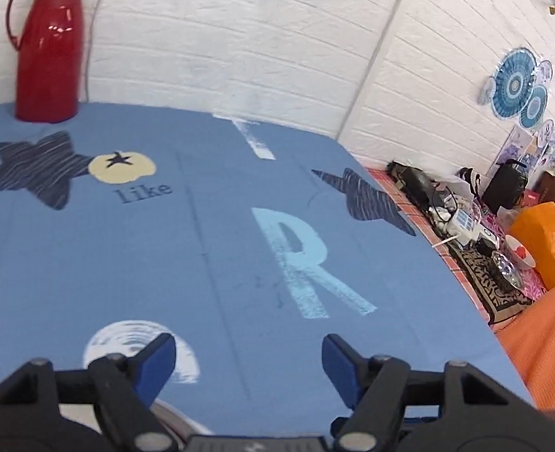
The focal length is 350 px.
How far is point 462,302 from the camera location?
530 mm

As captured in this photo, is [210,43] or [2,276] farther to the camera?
[210,43]

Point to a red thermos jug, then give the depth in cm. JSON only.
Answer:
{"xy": [48, 47], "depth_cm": 45.8}

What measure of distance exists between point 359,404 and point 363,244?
0.49 meters

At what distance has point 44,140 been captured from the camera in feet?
1.58

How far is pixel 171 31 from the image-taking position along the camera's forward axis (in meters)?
0.63

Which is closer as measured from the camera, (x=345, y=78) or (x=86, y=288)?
(x=86, y=288)

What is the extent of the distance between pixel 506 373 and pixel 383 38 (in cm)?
81.0

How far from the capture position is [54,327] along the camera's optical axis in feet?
0.85

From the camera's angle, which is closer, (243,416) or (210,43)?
(243,416)

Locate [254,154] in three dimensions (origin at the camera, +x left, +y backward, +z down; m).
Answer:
(0.044, -0.674, -0.141)

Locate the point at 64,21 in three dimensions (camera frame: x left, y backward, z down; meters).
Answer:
(0.365, -0.455, -0.373)

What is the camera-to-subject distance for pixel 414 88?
93.1 centimetres

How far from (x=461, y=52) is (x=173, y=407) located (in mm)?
1153

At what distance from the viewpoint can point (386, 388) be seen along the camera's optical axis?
7.8 cm

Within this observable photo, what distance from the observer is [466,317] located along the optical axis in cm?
49.8

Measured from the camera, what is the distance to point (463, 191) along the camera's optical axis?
3.503 feet

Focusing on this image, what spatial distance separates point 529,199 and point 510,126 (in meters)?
0.44
